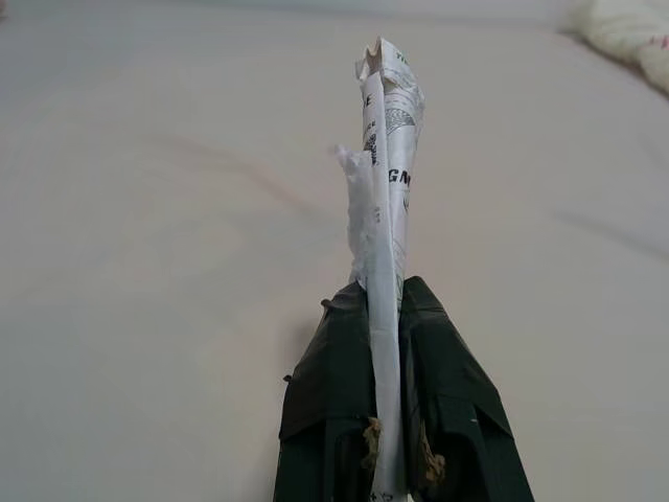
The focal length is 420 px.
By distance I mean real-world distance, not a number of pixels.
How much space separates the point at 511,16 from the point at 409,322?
0.980 metres

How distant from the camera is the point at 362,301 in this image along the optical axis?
3.19 inches

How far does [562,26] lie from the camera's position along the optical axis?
32.68 inches

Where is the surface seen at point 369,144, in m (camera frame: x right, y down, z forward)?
(0.009, -0.025, 0.107)

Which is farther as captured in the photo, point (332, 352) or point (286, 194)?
point (286, 194)

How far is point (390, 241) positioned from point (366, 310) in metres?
0.017

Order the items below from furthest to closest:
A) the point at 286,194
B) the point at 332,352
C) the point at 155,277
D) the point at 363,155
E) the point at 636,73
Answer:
the point at 636,73 > the point at 286,194 > the point at 155,277 > the point at 363,155 > the point at 332,352

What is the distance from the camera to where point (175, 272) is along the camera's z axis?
0.274 metres

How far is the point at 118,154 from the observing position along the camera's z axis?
386 millimetres

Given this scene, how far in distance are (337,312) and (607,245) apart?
0.962ft

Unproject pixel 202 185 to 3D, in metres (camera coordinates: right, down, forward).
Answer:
(-0.110, -0.050, 0.351)

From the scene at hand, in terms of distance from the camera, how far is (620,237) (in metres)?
0.304

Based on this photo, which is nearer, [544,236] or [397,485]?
[397,485]

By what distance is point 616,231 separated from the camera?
1.014ft

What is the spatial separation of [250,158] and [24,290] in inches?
7.82

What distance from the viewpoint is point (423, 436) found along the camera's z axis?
63 millimetres

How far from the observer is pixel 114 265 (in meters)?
0.278

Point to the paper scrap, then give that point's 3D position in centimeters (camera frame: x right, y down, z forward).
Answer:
[384, 189], at (1.1, -1.3, 9.7)
